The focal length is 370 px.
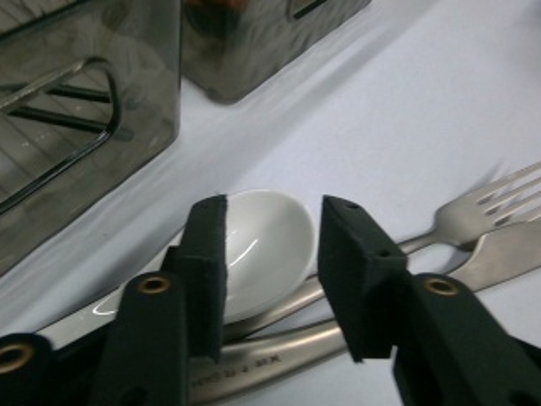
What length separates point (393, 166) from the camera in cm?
18.0

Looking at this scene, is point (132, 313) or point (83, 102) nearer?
point (132, 313)

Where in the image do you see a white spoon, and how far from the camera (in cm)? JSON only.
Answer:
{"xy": [264, 242], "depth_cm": 13.1}

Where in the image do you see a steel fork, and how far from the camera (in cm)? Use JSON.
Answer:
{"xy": [508, 198], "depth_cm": 18.5}

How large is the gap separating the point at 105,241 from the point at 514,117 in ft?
0.746

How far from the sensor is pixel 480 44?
25.2cm

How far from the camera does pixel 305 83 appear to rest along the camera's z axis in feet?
0.641

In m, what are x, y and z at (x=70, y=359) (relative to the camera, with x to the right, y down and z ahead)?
(-0.035, 0.027, 0.060)

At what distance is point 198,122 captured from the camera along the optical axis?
0.550 ft

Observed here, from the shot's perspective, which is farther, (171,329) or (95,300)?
(95,300)

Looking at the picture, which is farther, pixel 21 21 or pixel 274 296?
pixel 21 21

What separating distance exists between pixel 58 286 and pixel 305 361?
8.7cm

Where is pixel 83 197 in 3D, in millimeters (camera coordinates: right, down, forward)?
(-67, -2, 127)

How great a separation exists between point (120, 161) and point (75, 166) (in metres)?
0.022

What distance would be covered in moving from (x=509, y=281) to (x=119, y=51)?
17.3cm

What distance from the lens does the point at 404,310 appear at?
0.072 m

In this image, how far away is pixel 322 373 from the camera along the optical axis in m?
0.126

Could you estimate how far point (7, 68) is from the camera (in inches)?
2.86

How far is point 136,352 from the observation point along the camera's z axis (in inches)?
2.06
